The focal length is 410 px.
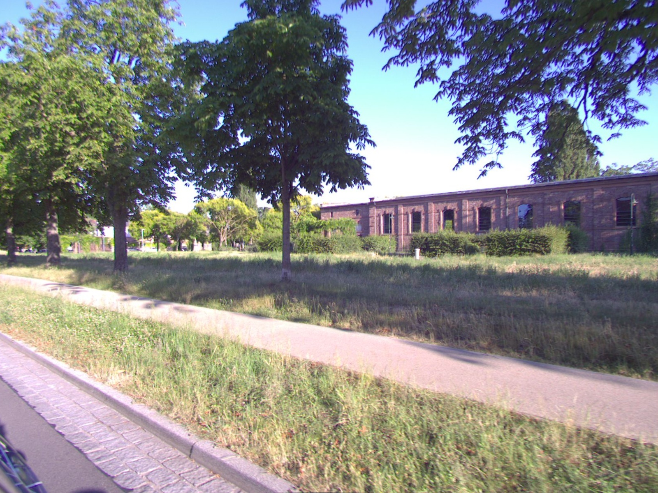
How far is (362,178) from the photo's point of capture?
10.6 metres

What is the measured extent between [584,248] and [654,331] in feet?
109

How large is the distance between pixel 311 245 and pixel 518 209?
71.8ft

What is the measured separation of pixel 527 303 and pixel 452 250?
86.2ft

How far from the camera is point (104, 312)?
27.8ft

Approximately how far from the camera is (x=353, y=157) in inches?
355

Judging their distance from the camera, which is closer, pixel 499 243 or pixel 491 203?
pixel 499 243

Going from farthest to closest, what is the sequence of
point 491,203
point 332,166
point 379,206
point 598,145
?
point 379,206
point 491,203
point 598,145
point 332,166

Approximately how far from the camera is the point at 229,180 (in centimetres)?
1283

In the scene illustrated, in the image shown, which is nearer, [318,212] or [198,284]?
[198,284]

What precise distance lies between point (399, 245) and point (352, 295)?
43.8 meters

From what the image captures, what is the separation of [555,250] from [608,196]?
14.5 m

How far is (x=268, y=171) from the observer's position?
1150cm

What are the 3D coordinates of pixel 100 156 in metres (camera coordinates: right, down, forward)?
(-8.46, -3.23, 15.08)

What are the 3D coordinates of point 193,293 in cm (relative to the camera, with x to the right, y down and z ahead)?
(-369, 123, 1111)

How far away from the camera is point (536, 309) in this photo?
6670 mm

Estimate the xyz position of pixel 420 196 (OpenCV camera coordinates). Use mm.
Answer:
(11158, -5861, 50133)

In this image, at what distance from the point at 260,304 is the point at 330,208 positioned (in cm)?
5130

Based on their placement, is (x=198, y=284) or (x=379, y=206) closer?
(x=198, y=284)

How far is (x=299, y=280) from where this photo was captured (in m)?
12.8

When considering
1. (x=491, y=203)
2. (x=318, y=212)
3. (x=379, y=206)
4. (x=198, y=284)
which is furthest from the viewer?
(x=318, y=212)

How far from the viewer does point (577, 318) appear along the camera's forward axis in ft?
19.5

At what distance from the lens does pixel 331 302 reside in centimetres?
855
